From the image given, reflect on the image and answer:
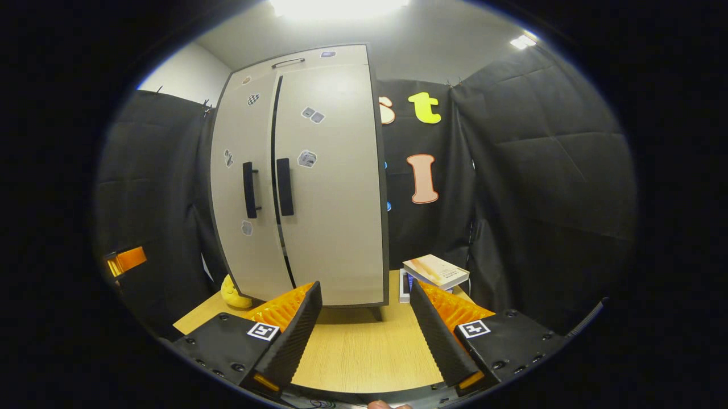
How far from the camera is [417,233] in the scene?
1012 mm

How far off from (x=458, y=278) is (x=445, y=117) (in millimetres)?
1070

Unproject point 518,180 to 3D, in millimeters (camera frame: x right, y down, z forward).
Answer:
(708, -148, 596)

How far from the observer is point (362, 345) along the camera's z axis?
1.303 feet

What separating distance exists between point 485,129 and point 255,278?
1.26m

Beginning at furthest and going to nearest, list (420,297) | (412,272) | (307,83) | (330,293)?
(412,272)
(330,293)
(307,83)
(420,297)

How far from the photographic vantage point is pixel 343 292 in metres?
0.45

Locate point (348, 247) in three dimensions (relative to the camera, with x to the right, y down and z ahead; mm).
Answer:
(-36, 107, 429)

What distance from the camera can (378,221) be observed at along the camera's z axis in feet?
1.42

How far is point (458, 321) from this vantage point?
0.07 meters

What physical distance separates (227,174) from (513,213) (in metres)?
1.12

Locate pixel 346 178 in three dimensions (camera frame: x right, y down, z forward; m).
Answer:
(-0.040, -0.076, 0.397)

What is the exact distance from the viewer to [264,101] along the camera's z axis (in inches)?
12.62

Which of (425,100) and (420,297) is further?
(425,100)

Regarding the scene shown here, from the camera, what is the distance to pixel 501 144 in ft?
2.14

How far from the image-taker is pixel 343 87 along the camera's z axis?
352mm

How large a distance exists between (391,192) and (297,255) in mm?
669

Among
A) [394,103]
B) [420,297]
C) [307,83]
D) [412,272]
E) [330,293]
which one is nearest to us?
[420,297]

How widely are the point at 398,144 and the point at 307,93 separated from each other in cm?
69.4

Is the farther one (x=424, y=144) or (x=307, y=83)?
(x=424, y=144)

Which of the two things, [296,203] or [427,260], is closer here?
[296,203]

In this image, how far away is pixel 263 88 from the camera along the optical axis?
31.0cm

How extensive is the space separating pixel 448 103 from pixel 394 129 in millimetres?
518
